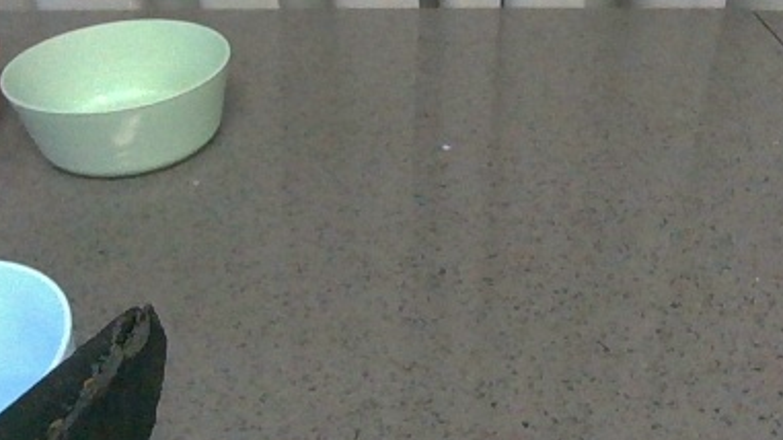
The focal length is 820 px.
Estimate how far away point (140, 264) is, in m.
0.36
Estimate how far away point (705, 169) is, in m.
0.42
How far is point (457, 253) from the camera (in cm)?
36.4
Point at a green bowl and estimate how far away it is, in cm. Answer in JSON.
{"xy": [103, 93], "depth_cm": 48.6}
